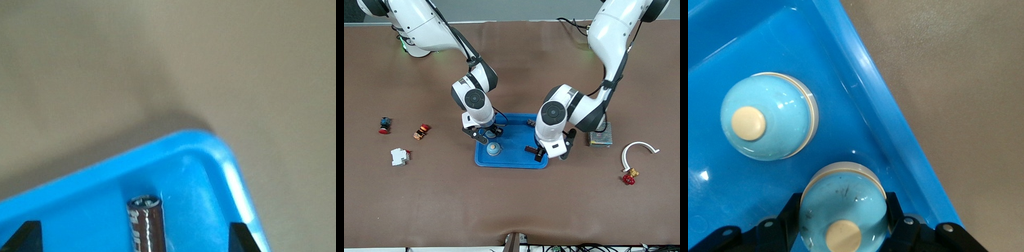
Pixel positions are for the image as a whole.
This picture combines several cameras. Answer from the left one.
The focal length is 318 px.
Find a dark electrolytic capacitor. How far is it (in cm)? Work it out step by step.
Position in the image: (147, 239)
Edges: (133, 239), (164, 236)
Apparent size = sqrt((164 - 133)**2 + (239 - 236)**2) = 31 px
True size ~ 2.5 cm
Distance from the camera = focal length * true size / apparent size = 318 * 2.5 / 31 = 25.6 cm
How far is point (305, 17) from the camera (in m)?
0.26
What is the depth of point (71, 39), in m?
0.26
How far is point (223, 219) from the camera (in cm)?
26.9
